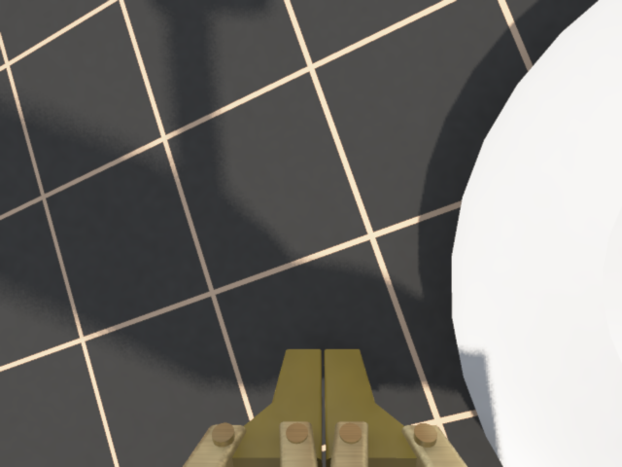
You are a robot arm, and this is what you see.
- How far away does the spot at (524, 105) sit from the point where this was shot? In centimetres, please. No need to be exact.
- The camera is 10 cm from the spot at (524, 105).
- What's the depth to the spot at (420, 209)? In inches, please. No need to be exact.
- Its depth is about 5 in.
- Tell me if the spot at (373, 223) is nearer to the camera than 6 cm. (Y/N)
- N
